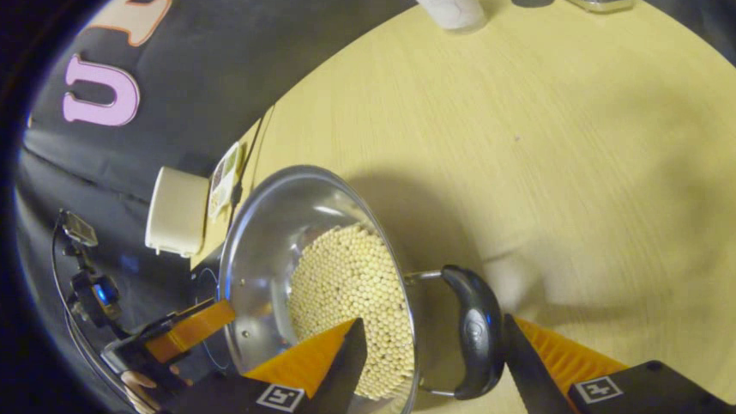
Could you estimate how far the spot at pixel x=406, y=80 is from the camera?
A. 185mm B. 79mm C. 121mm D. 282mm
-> D
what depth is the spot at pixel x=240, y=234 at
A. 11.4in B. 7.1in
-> A
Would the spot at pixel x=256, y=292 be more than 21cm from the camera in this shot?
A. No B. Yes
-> B
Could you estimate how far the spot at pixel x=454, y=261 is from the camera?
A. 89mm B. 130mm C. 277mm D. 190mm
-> D
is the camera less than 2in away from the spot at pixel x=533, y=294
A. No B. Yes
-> A
